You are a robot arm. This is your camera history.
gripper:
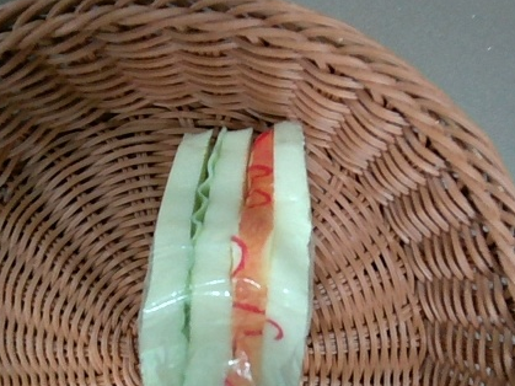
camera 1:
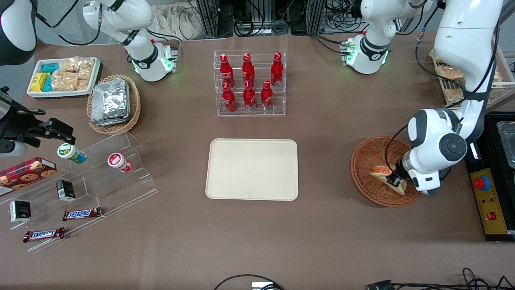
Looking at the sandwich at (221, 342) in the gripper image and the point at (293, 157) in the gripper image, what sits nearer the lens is the sandwich at (221, 342) in the gripper image.
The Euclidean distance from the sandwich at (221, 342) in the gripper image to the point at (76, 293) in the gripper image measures one hundred ten millimetres.
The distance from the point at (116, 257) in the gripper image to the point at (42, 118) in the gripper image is sixty-five millimetres.
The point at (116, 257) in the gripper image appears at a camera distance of two hundred eleven millimetres.
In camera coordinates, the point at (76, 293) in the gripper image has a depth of two hundred fourteen millimetres.
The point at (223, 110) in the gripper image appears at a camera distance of two hundred millimetres.
